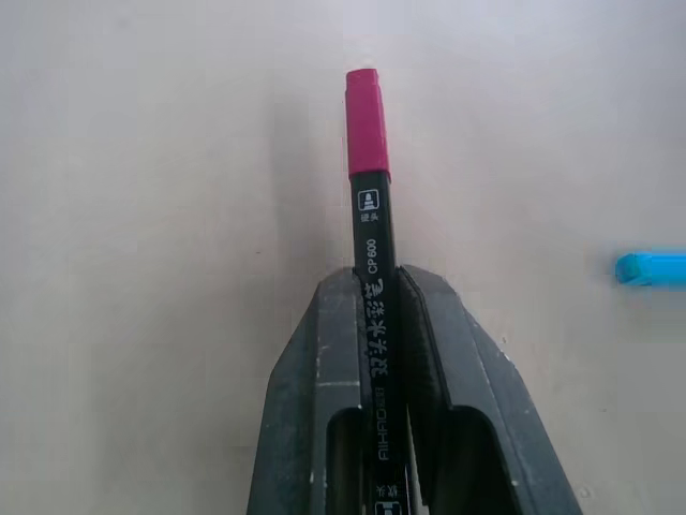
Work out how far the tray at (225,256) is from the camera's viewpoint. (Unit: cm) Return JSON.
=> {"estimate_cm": null}
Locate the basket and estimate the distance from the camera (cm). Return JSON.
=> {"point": null, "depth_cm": null}
